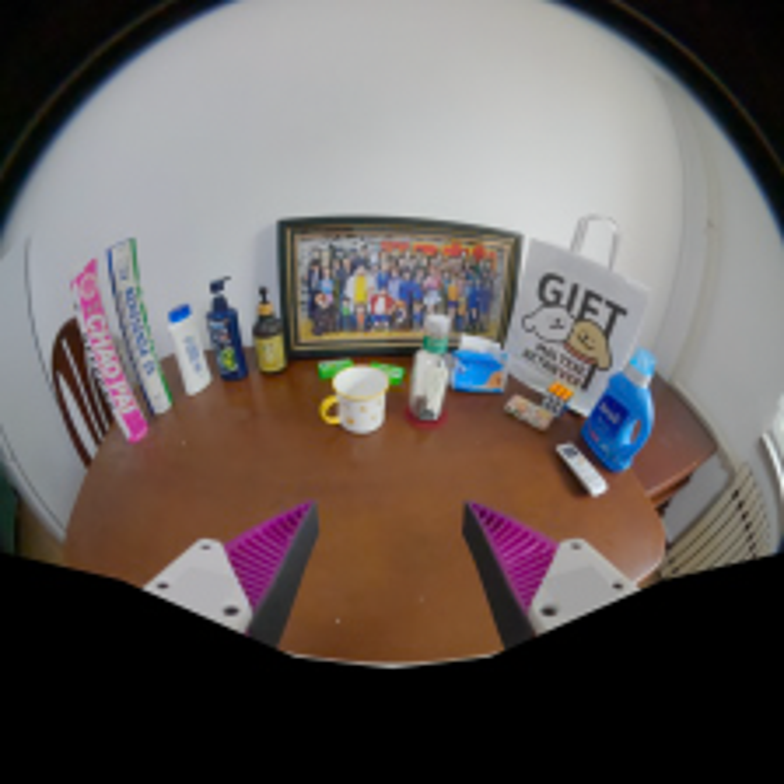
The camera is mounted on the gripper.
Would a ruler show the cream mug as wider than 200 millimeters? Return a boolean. false
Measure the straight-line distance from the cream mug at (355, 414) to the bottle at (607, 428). 489 millimeters
